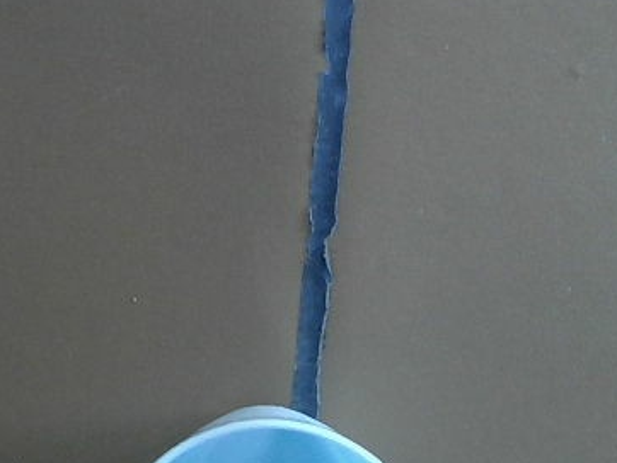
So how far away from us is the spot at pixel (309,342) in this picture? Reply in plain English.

I'd estimate 0.26m.

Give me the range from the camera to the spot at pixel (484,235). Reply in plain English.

The spot at pixel (484,235) sits about 0.27m away.

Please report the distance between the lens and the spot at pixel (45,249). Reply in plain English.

Somewhere near 0.26m.

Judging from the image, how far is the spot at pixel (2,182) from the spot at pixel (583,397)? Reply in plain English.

Straight line: 0.20m.

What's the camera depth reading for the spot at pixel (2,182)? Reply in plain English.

Maybe 0.26m.

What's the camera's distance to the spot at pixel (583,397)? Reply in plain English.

It's roughly 0.27m from the lens.

